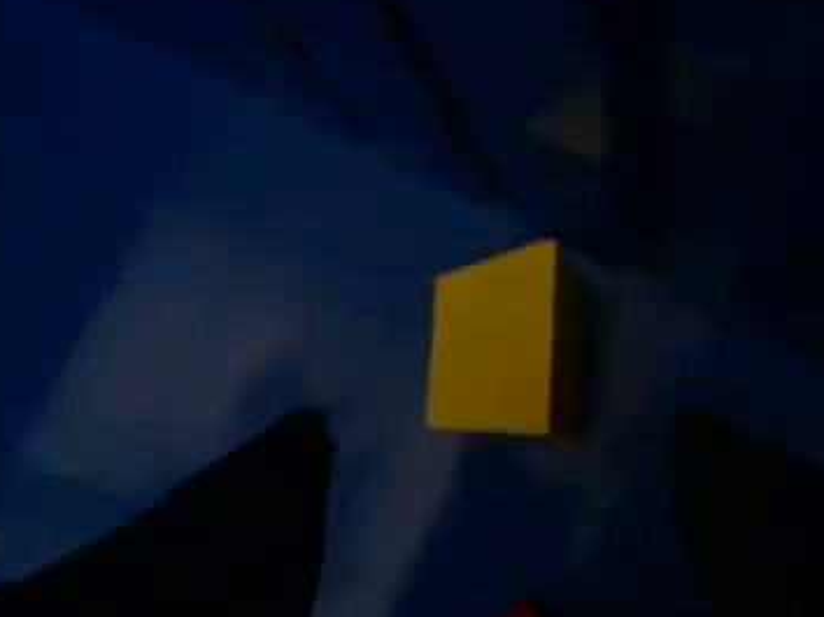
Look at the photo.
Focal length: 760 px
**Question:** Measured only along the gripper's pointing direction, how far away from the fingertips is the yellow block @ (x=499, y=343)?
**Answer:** Approximately 1.9 centimeters.

